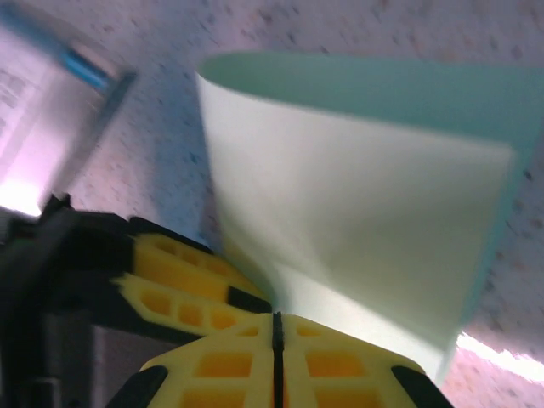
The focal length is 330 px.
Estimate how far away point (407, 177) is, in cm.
9.6
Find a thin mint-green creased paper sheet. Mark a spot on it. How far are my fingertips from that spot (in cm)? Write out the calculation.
Where the fingertips would meet: pixel (278, 331), depth ≈ 9.3 cm
Thin mint-green creased paper sheet: pixel (399, 251), depth ≈ 10.3 cm
Forward = object depth - fingertip depth = 10.3 - 9.3 = 1.0 cm
Right of the fingertips ≈ 3.8 cm
Down from the fingertips ≈ -2.1 cm
Total distance = √(forward² + right² + down²) = √(1.0² + 3.8² + (-2.1)²) = 4.5 cm
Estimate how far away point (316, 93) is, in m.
0.111
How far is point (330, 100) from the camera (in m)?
0.109
